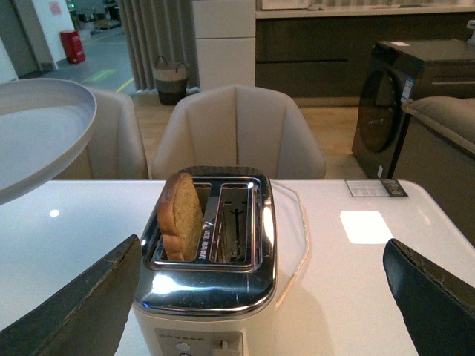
[request] Which way should you move, and how far in each direction, so you point directly at the toaster at x=206, y=305 in inches? A rough figure will do. Positive means right and up.
[reply] [-1, -6]
[request] is the bread more right than the gripper fingers
(Y/N)
[reply] N.
[request] does the gripper need to shift left to line up with the plate at x=47, y=114
(Y/N)
[reply] Y.
[request] how far till the fingertips are even with the toaster at x=206, y=305
Use inches. A rough figure will do.
[reply] 4
